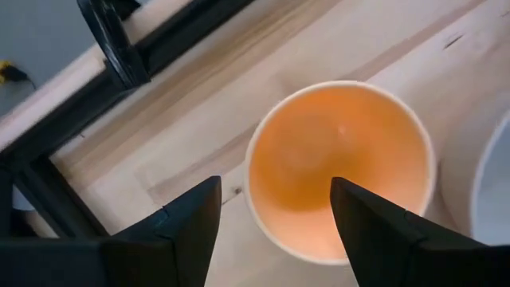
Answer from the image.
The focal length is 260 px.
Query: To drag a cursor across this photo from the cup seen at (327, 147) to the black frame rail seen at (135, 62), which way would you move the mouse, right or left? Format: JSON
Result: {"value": "left"}
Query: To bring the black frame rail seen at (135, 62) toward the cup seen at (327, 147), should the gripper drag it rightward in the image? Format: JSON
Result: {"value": "yes"}
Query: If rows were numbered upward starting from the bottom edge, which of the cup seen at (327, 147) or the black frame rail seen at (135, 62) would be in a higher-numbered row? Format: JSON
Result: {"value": "the black frame rail"}
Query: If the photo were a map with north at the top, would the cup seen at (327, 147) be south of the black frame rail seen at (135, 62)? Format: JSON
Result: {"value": "yes"}
